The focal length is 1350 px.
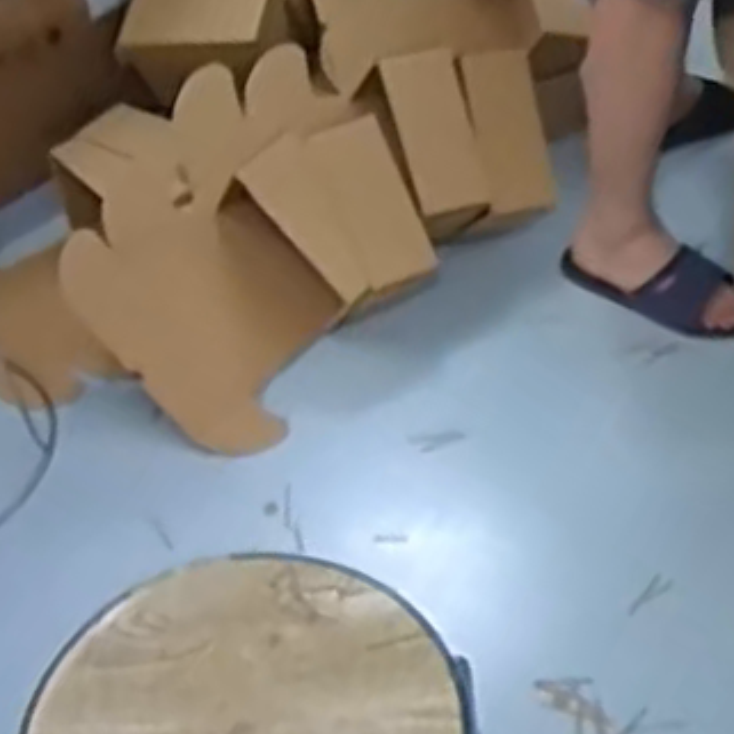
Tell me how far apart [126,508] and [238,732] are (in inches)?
28.41

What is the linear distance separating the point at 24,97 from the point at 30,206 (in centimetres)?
14.9

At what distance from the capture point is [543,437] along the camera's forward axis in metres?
1.61

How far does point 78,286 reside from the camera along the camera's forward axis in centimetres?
167.3

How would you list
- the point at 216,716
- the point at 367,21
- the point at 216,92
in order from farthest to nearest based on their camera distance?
the point at 367,21
the point at 216,92
the point at 216,716

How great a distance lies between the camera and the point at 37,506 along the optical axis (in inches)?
61.74

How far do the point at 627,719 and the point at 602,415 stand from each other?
0.43 meters

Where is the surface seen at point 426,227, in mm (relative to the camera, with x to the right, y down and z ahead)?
(74, -173, 1696)

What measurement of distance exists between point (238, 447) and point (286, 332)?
6.55 inches

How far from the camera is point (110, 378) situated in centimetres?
165.8

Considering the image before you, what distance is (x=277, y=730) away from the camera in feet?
2.79

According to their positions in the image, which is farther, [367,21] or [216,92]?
[367,21]

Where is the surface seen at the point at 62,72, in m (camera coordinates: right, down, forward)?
(-0.420, -0.405, 1.899)

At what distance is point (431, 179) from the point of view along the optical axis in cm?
170.0

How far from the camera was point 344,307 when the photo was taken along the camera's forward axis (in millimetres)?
1632

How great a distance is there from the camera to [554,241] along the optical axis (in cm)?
177.3

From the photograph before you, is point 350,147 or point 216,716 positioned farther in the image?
point 350,147

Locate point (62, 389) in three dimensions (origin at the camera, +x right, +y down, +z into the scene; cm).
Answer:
(-37.0, 2.9, 165.2)

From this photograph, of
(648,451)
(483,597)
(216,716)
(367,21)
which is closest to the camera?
(216,716)

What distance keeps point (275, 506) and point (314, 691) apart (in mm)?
661

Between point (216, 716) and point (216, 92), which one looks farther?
point (216, 92)

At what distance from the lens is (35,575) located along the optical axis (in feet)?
4.96

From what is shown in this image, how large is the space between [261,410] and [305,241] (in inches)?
8.25
